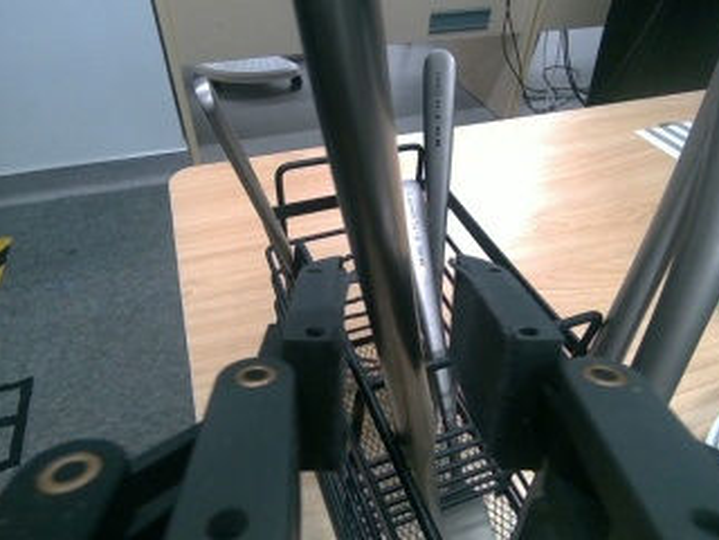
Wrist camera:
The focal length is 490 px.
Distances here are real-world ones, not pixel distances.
Question: Straight-line distance, the spot at pixel (578, 372) to the spot at pixel (446, 205)?
Answer: Around 5.8 inches, point to point.

Question: Are the camera and the spot at pixel (73, 259) less than 30 inches apart? Yes or no?
Answer: No

Question: in the picture how much farther away the spot at pixel (628, 331) is than the spot at pixel (578, 372)
Answer: Around 2.2 inches, I think.

Question: Length of the straight line joining the spot at pixel (576, 239) and the spot at pixel (628, 331)?
Answer: About 11.8 inches.

Question: Tell me the distance between the camera and the spot at pixel (446, 205).
Answer: The depth is 8.4 inches.

